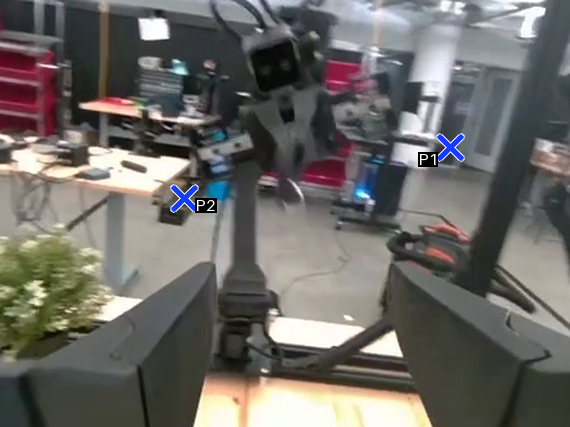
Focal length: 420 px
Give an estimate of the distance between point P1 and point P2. 3.52 metres
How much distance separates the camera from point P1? 4.79 metres
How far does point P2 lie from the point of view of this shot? 2.35 metres
